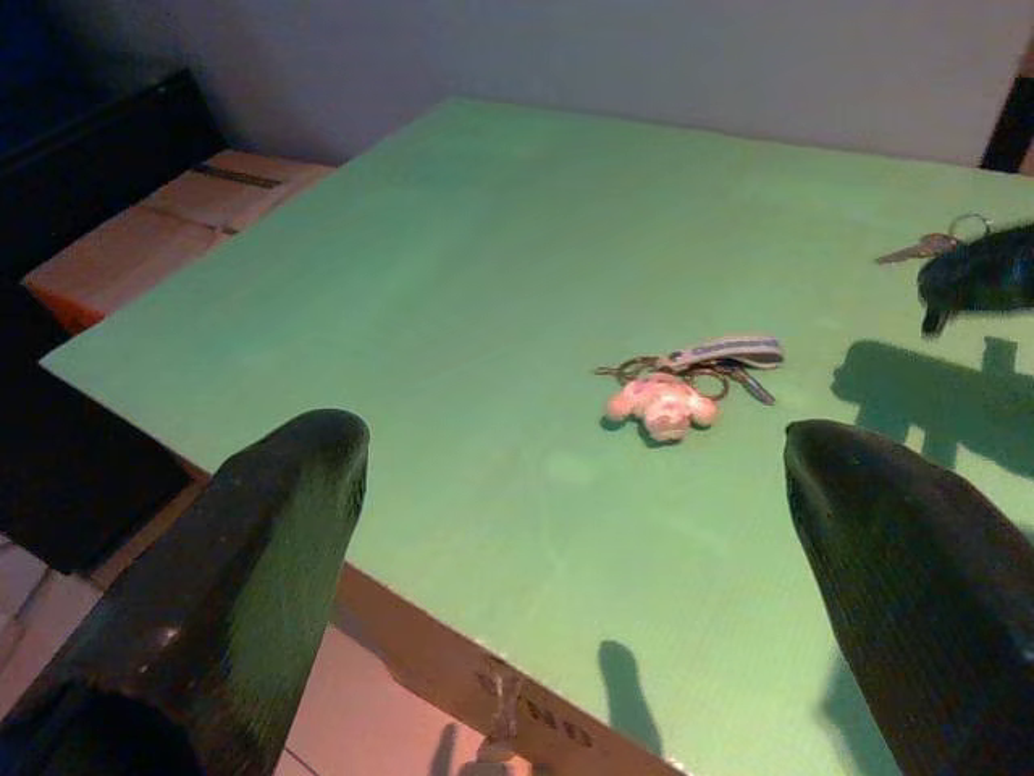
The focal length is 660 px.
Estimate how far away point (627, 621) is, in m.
0.27
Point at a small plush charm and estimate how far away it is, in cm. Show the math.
Position in the image: (658, 396)
Edges: (622, 388), (704, 426)
Apparent size = sqrt((704 - 622)**2 + (426 - 388)**2) = 90 px
True size ~ 4.5 cm
Distance = focal length * true size / apparent size = 660 * 4.5 / 90 = 33.0 cm
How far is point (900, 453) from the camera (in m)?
0.08
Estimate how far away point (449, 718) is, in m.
0.78
